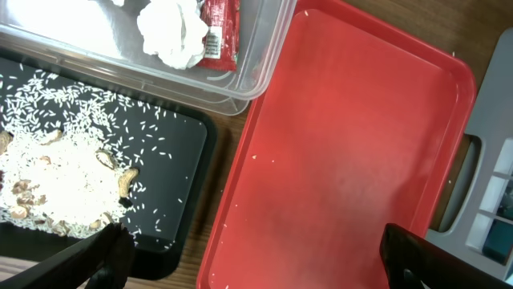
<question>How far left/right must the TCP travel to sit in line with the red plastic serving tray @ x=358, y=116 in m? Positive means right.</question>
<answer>+0.135</answer>
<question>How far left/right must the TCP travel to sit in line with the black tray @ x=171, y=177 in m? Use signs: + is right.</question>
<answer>-0.098</answer>
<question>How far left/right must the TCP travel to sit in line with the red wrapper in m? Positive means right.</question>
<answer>-0.039</answer>
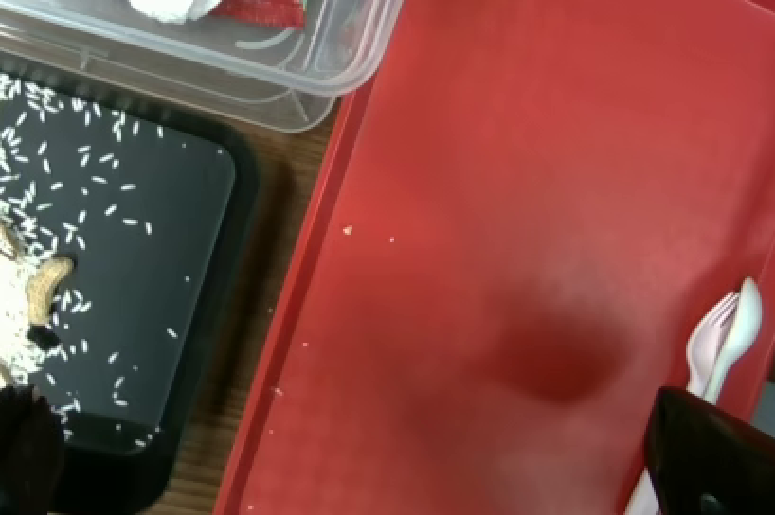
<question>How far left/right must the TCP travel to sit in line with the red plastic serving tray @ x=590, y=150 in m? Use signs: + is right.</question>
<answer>+0.133</answer>
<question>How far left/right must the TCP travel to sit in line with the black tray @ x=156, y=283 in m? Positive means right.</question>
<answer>-0.097</answer>
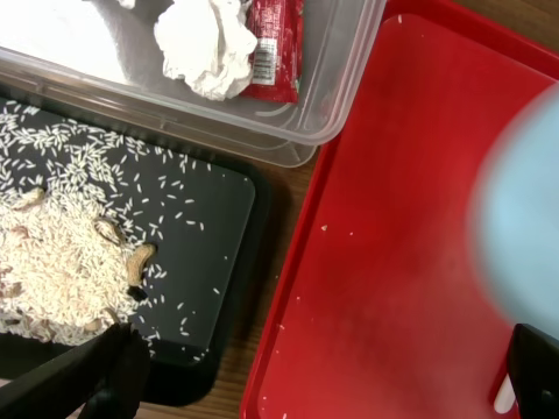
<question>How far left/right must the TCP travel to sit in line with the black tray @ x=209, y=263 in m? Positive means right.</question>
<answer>-0.095</answer>
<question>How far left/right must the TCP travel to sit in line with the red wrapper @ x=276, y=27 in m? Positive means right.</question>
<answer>-0.037</answer>
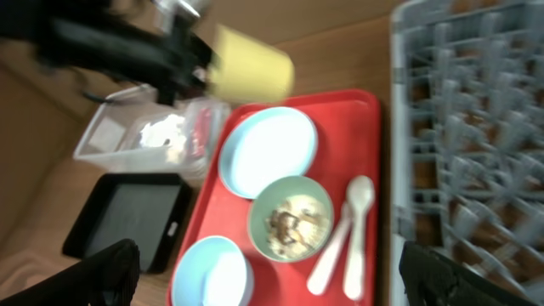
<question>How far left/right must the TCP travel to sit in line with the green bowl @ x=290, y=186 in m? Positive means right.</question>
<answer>+0.030</answer>
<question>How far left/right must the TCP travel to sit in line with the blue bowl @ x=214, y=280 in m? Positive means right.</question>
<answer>-0.084</answer>
